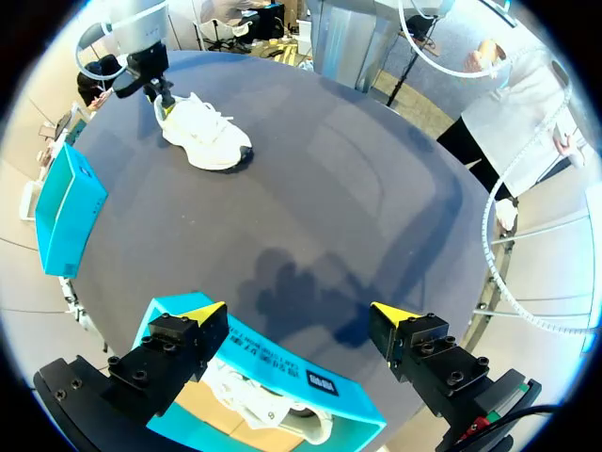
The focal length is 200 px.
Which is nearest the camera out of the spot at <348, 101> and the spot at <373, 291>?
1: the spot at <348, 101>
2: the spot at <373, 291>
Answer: 2
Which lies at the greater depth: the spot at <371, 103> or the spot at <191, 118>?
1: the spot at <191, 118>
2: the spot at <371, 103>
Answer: 2
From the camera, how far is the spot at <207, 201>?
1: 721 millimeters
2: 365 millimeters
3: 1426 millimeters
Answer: 2
